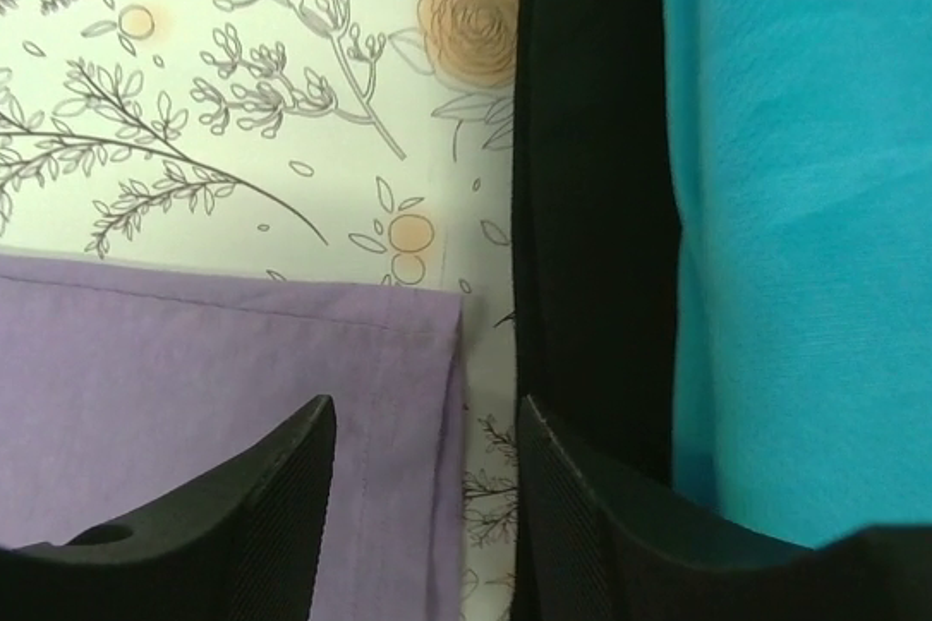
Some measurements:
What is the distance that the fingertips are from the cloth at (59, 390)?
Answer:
0.104 m.
